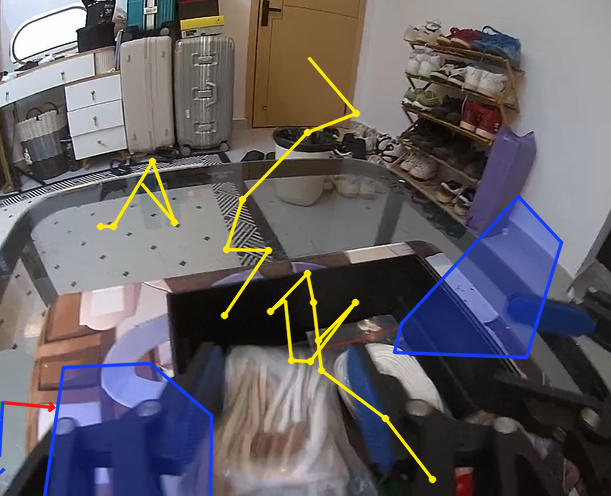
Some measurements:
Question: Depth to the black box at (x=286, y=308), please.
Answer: about 19.4 cm

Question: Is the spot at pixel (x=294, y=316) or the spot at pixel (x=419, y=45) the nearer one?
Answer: the spot at pixel (x=294, y=316)

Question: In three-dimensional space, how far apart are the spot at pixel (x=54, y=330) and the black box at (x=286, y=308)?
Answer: about 20.9 cm

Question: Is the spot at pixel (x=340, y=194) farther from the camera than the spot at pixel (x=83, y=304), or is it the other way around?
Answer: the spot at pixel (x=340, y=194)

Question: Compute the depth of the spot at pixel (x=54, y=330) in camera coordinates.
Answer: about 19.2 cm

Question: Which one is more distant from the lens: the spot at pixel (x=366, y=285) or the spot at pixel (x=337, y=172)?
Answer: the spot at pixel (x=337, y=172)

